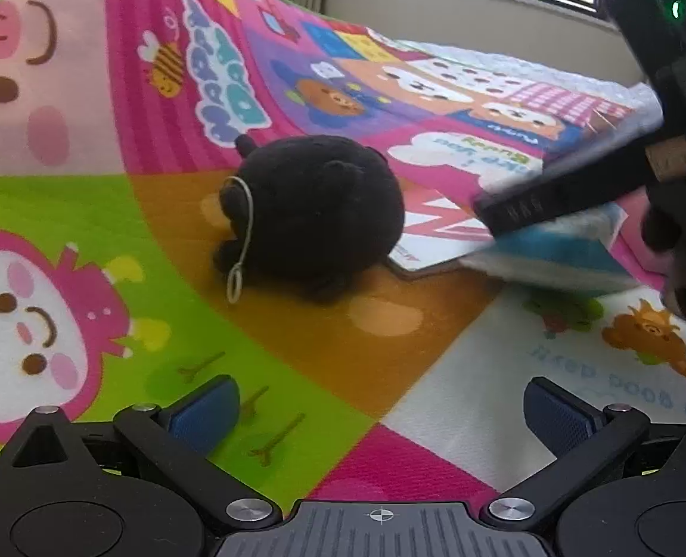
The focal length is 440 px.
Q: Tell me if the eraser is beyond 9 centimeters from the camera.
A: no eraser visible
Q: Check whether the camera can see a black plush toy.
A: yep
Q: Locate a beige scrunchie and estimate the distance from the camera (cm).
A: beige scrunchie not found
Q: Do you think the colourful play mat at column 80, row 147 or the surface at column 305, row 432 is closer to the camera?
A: the surface at column 305, row 432
